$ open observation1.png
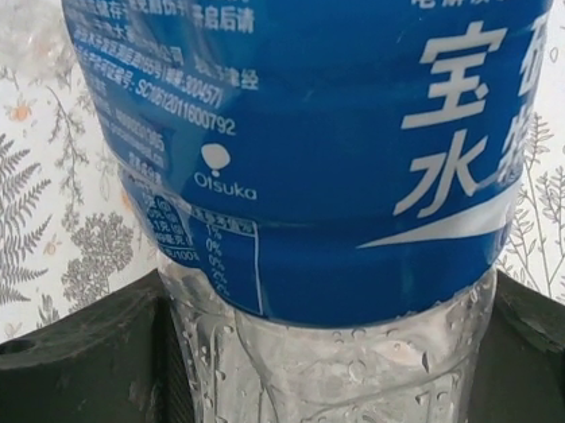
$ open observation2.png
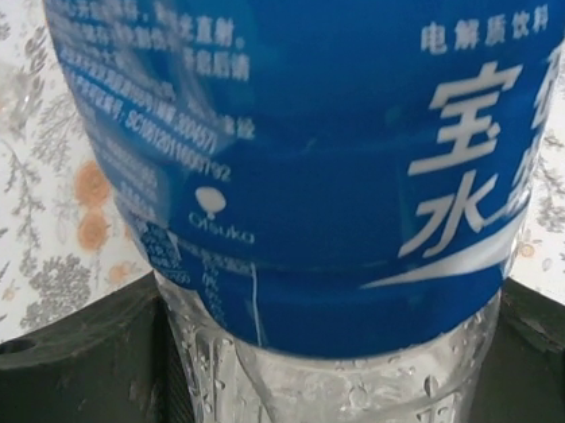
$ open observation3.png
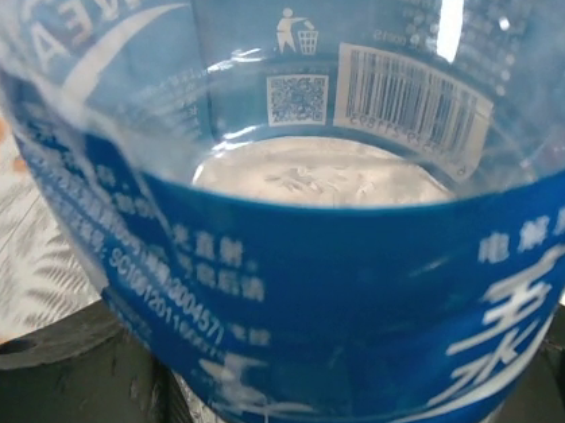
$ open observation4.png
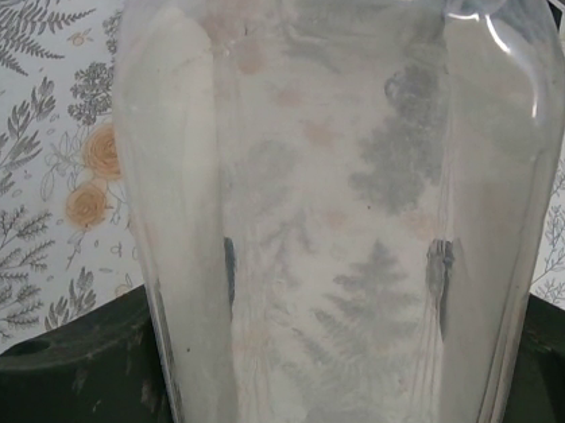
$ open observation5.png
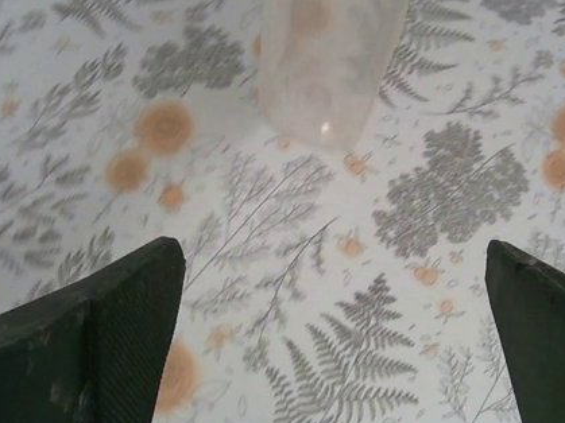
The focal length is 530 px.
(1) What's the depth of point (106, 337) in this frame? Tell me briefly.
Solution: The depth of point (106, 337) is 10.7 cm.
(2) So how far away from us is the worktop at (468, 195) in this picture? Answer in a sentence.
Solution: The estimated depth of the worktop at (468, 195) from the camera is 39.4 cm.
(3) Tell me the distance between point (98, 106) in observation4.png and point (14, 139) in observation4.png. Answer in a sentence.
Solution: Point (98, 106) in observation4.png and point (14, 139) in observation4.png sit about 6.1 cm from each other.
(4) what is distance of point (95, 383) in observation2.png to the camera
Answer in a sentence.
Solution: The distance between the camera and point (95, 383) in observation2.png comes out to 7.4 cm.
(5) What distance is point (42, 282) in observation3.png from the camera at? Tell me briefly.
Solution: Point (42, 282) in observation3.png sits 44.4 cm from the camera.
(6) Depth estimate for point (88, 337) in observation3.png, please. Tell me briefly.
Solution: Point (88, 337) in observation3.png is at a depth of 8.5 cm.
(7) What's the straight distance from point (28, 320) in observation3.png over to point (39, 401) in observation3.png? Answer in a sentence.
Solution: The distance of point (28, 320) in observation3.png from point (39, 401) in observation3.png is about 41.3 cm.
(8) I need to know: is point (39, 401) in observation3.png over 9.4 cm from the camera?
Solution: No.
